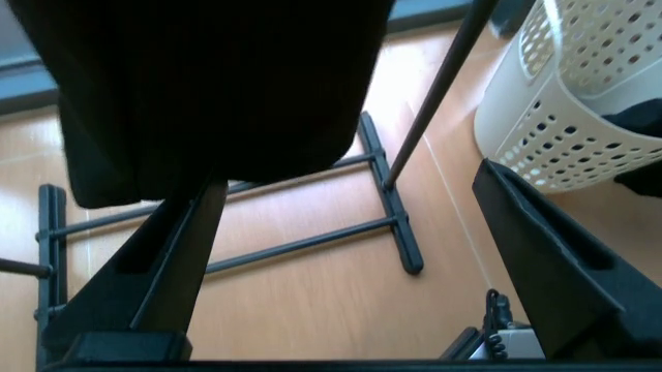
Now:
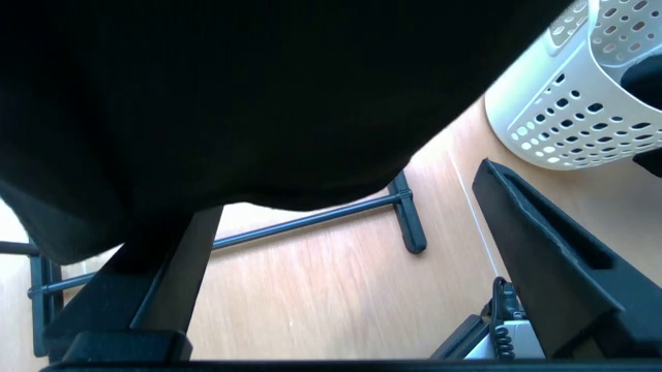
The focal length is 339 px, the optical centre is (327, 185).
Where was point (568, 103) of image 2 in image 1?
[546, 127]
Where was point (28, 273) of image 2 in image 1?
[35, 294]
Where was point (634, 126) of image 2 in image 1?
[607, 146]
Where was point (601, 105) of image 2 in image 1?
[575, 128]
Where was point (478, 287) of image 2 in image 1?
[474, 307]
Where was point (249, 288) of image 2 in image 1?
[251, 310]
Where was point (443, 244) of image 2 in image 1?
[439, 265]
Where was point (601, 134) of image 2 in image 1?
[580, 155]
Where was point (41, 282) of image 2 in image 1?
[48, 303]
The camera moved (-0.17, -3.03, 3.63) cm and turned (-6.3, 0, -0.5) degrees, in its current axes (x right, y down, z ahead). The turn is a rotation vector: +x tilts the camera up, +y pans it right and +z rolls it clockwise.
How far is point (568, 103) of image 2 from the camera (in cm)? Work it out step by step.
Match in image 1: (546, 127)
Lens distortion: small
With the camera's turn undone = (546, 127) rotated by (6.3, 0, 0.5) degrees = (552, 90)
Shift in x = 552 - 568 = -16 px
Pixels from centre = 552 - 327 = 225 px
Depth = (focal length * move right - pixels from centre * move ahead) / shift = (339 * (-0.17) - 225 * 3.63) / (-16) = (-57.63 - 816.75) / (-16) = -874.38 / (-16) = 54.6 cm
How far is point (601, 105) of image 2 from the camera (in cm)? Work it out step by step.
Match in image 1: (575, 128)
Lens distortion: small
With the camera's turn undone = (575, 128) rotated by (6.3, 0, 0.5) degrees = (582, 91)
Shift in x = 582 - 601 = -19 px
Pixels from centre = 582 - 327 = 255 px
Depth = (focal length * move right - pixels from centre * move ahead) / shift = (339 * (-0.17) - 255 * 3.63) / (-19) = (-57.63 - 925.65) / (-19) = -983.28 / (-19) = 51.8 cm
